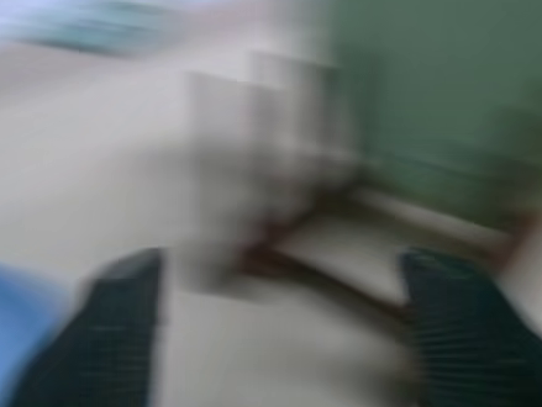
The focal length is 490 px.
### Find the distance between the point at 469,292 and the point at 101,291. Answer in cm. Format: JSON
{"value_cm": 5.9}

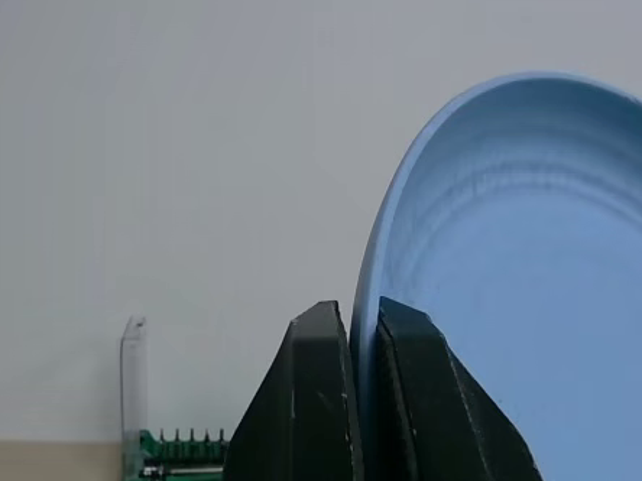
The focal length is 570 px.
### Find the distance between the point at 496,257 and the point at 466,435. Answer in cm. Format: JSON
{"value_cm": 8.9}

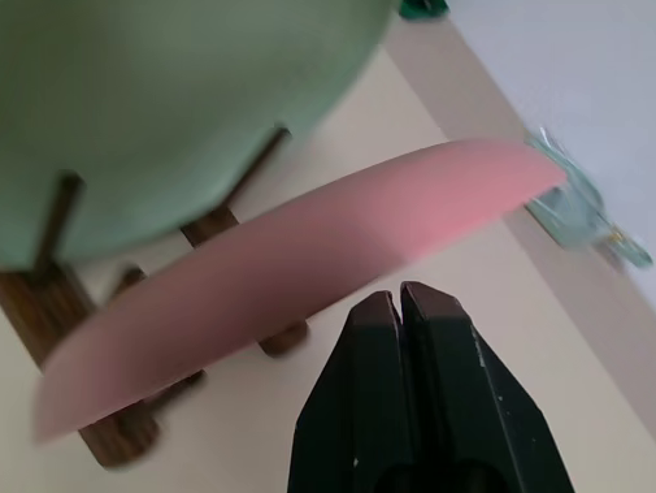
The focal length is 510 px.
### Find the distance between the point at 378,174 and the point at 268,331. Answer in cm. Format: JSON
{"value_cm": 4.0}

